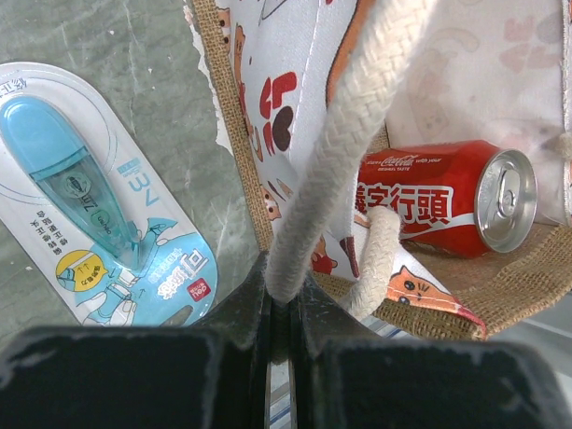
Of the spot at (367, 89) and the spot at (491, 89), nearest the camera position is the spot at (367, 89).
The spot at (50, 138) is at a depth of 16.4cm.
The depth at the spot at (227, 265) is 23.7cm.
Measured from the camera, the spot at (124, 131) is 19.6cm away.
The distance between the lens and the spot at (202, 310) is 23.0cm.
The spot at (111, 275) is at a depth of 20.1cm.
